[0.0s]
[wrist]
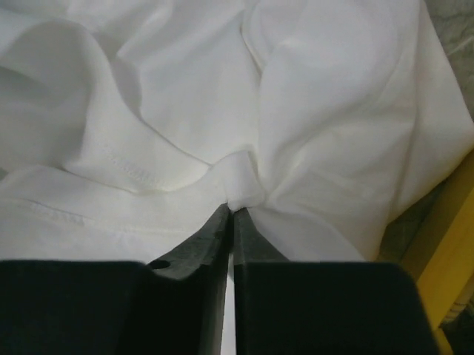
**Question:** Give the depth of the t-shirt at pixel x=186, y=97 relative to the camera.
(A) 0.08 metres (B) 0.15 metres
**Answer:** B

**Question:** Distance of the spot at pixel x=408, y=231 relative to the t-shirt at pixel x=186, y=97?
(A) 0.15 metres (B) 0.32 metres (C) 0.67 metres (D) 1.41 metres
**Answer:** A

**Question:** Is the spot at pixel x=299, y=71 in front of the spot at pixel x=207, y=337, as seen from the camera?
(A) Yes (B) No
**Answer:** B

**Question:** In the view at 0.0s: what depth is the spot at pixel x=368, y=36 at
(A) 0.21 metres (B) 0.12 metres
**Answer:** B

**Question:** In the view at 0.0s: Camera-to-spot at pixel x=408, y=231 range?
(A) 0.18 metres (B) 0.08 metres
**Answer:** A

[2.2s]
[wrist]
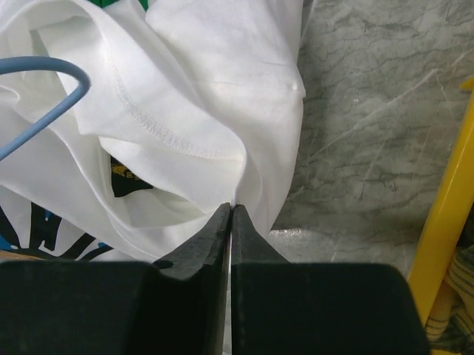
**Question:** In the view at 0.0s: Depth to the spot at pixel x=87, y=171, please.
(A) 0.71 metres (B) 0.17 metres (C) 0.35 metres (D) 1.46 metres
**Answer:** B

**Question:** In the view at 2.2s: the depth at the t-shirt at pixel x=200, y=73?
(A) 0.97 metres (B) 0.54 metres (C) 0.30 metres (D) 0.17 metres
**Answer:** D

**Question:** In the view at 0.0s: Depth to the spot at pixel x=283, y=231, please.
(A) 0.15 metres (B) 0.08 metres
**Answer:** A

